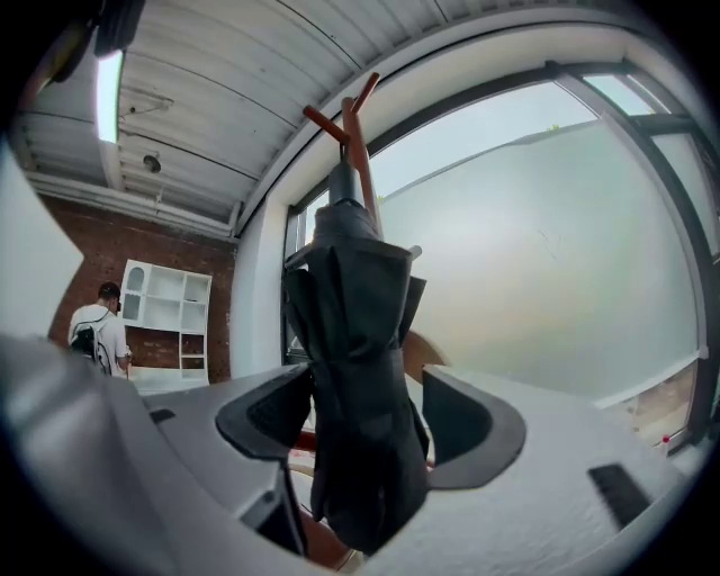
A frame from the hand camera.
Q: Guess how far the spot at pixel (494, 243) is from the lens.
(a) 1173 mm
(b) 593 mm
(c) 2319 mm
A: (b)
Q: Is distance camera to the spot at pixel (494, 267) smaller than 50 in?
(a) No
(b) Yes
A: (b)
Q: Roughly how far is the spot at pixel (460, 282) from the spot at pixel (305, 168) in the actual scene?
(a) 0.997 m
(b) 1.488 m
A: (b)
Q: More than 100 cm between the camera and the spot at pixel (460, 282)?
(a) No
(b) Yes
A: (a)
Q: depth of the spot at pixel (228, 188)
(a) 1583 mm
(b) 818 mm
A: (a)
